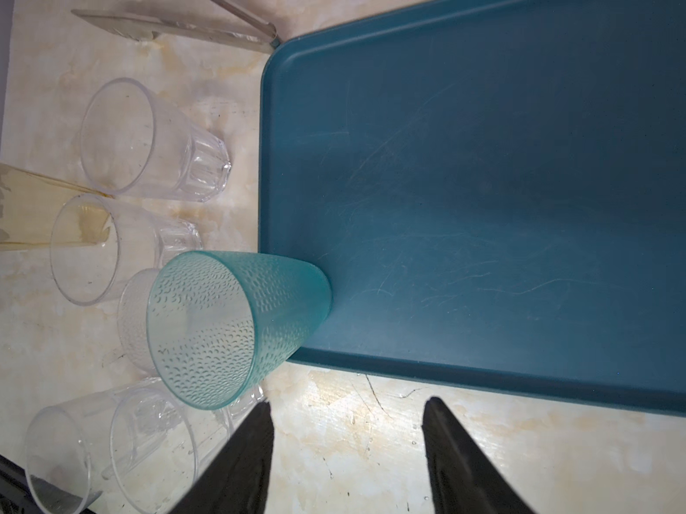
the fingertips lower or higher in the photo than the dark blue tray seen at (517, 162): lower
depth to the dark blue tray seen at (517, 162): 21.4 centimetres
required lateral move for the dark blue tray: right
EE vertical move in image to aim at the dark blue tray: up
